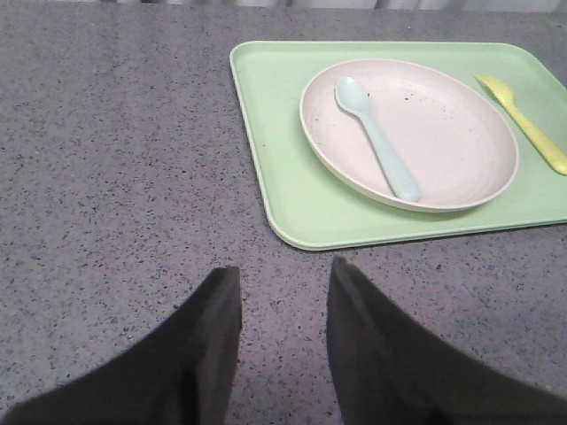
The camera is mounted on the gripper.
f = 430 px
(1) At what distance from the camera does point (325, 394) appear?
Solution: 10.2 in
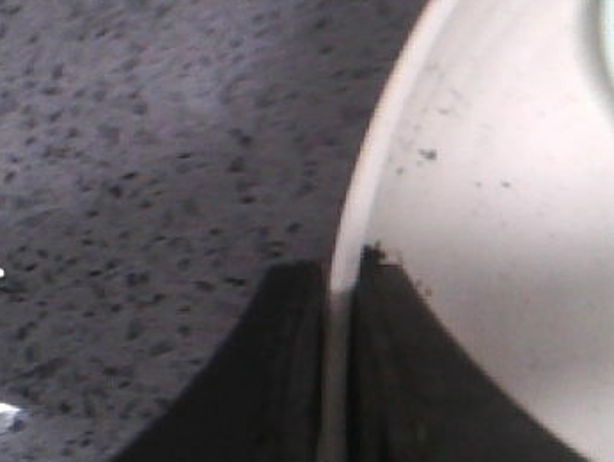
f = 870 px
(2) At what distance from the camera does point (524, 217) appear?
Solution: 6.2 in
